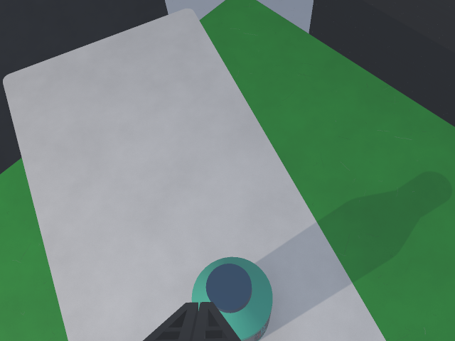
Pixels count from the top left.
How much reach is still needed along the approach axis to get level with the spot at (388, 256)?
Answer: Roughly 251 mm.
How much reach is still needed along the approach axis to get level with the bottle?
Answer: Roughly 119 mm.
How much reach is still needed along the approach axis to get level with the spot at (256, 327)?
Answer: Roughly 143 mm.
